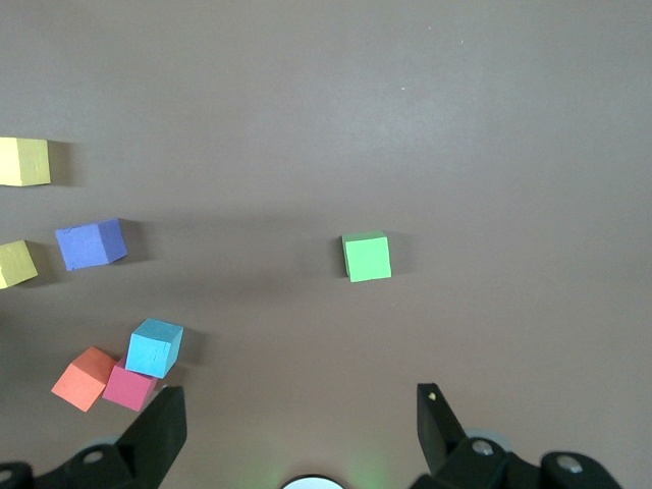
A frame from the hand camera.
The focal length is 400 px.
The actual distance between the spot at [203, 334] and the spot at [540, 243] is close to 56 cm.
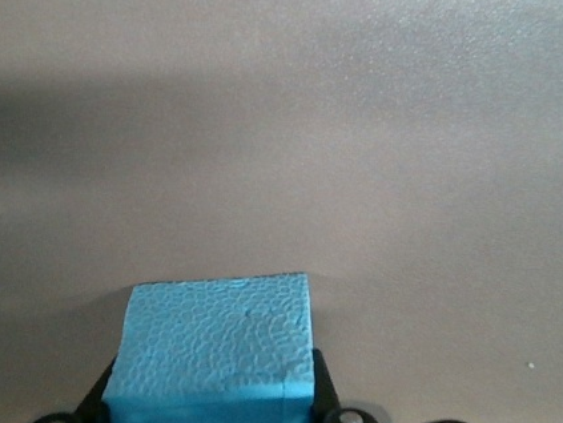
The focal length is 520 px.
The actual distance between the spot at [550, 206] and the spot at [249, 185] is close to 10 cm.
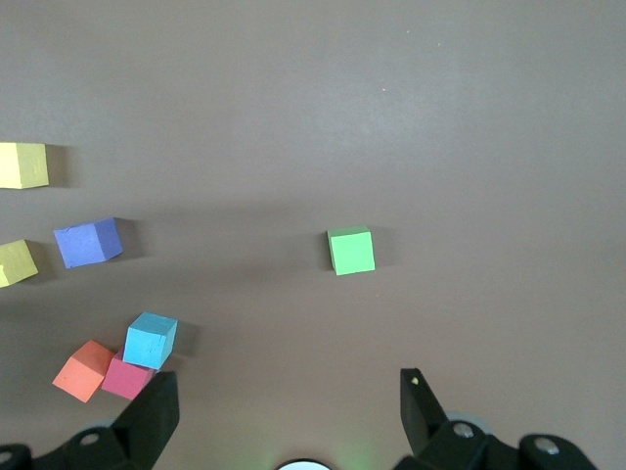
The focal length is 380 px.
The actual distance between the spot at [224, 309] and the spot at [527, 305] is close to 52 cm.
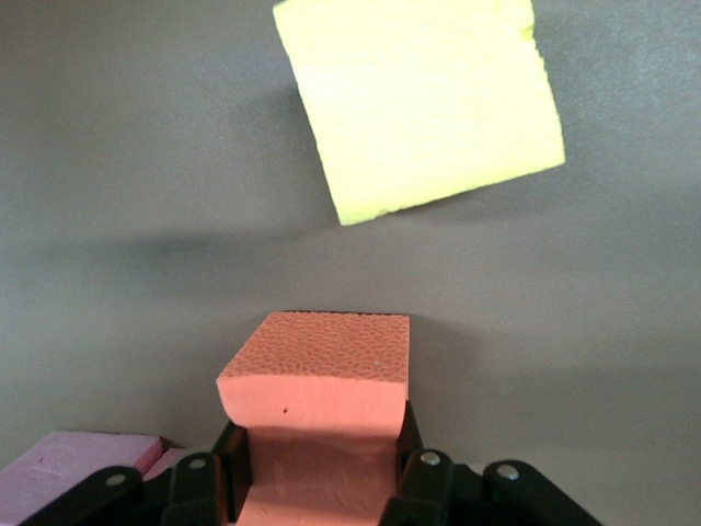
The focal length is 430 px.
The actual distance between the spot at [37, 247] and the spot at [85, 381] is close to 7 cm.
